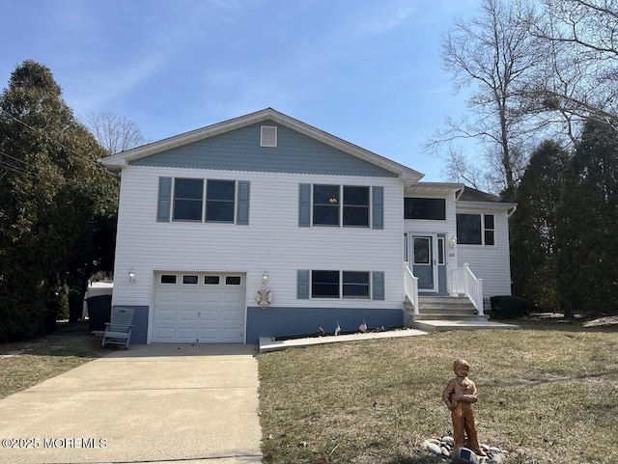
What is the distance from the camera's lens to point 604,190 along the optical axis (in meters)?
15.3

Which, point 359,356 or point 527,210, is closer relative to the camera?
point 359,356

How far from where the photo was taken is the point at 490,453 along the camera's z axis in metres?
4.17

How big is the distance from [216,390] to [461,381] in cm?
463

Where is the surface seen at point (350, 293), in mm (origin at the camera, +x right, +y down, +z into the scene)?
(1215, 1830, 14055)

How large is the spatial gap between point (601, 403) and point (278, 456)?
3.84 m

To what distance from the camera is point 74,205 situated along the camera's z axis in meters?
14.1

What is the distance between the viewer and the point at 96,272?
17.2 metres

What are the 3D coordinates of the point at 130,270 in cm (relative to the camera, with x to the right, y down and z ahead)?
(-501, 109, 1335)

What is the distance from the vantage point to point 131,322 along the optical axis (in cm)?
1308

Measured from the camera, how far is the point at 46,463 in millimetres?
4441

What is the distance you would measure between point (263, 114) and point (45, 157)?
6.29 m

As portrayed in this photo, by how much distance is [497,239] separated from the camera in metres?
17.9

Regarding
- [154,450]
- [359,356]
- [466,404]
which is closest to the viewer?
[466,404]

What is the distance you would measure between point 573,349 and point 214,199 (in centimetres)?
971

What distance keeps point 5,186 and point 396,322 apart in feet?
37.6

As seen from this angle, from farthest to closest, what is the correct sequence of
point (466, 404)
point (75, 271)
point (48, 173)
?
1. point (75, 271)
2. point (48, 173)
3. point (466, 404)

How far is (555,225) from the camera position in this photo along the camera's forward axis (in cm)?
1652

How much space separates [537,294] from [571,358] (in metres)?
10.9

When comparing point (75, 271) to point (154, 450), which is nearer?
point (154, 450)

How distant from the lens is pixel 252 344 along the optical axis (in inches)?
531

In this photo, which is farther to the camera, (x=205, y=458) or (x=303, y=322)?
(x=303, y=322)

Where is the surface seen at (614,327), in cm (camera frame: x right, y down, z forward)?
(834, 261, 1296)
